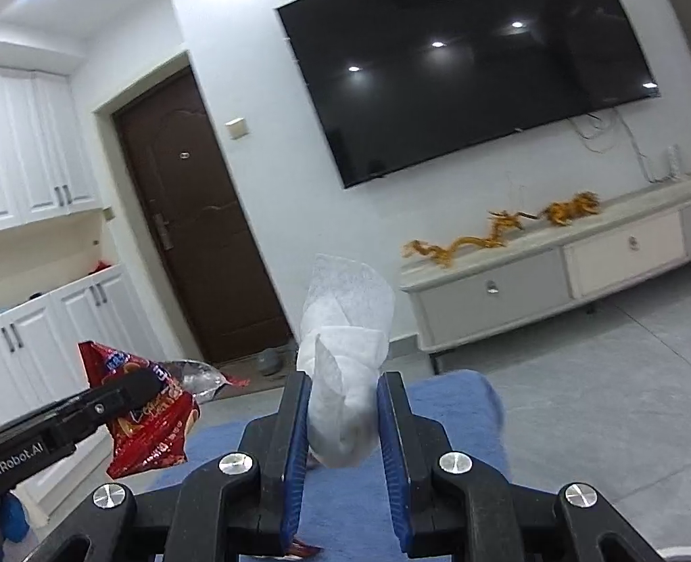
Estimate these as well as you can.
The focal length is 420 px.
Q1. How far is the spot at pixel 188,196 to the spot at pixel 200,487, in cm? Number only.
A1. 274

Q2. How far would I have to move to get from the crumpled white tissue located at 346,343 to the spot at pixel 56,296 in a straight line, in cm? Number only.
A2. 233

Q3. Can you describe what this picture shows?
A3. A robot gripper holds a bundled white cloth or tissue over a blue surface, in a room with a brown door, white cabinets, a wall-mounted TV and a long, low TV stand.

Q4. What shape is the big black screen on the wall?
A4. The screen is a wide rectangle.

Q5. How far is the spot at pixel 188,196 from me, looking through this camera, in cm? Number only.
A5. 255

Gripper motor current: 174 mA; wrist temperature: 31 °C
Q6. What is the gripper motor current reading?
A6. The gripper motor current is 174 mA.

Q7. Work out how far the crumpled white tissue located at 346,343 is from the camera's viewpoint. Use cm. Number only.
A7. 13

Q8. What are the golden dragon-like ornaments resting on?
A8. On the long TV stand

